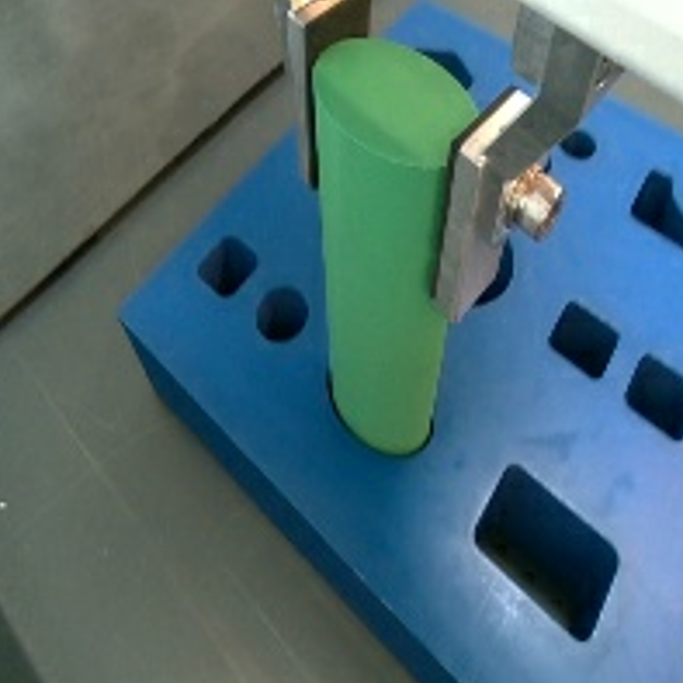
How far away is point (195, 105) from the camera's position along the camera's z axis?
349 millimetres

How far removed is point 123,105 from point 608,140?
0.272 metres

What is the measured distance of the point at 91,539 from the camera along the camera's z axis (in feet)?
0.804

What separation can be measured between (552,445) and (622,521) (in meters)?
0.029

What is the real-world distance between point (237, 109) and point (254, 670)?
0.879 feet

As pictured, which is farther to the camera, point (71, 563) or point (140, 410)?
point (140, 410)

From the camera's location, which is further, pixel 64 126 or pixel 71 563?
pixel 64 126

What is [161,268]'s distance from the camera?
244 mm

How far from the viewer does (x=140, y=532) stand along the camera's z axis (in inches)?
9.65

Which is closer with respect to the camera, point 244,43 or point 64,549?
point 64,549

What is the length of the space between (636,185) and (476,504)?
147 mm

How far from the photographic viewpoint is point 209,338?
0.227m

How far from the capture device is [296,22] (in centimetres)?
13.4

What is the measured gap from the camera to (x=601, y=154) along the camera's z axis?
0.852 feet

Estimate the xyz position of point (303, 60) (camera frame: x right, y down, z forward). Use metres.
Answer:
(-0.010, -0.054, 0.138)

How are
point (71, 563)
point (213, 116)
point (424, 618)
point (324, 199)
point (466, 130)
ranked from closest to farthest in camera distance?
1. point (466, 130)
2. point (324, 199)
3. point (424, 618)
4. point (71, 563)
5. point (213, 116)

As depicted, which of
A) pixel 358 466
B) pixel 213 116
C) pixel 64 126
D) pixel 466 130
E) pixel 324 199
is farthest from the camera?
pixel 213 116

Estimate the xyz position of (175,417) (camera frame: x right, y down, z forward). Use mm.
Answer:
(-81, 28, 269)

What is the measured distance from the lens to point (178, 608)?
230 millimetres

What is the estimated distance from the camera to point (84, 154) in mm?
316

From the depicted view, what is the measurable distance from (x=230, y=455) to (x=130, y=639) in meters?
0.070

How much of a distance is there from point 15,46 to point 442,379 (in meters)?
0.265

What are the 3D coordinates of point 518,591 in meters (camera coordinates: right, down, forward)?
(0.058, 0.061, 0.176)
